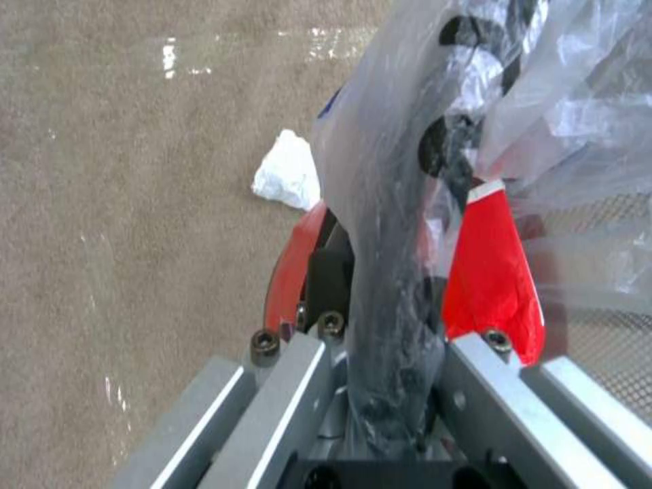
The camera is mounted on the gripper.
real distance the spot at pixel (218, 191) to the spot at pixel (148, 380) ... 195 millimetres
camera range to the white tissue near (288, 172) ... 465 millimetres
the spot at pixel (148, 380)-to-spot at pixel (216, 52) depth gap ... 80 millimetres
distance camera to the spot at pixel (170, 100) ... 438 millimetres
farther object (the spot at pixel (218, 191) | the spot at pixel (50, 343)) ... The spot at pixel (218, 191)
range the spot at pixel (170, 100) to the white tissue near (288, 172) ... 170 millimetres
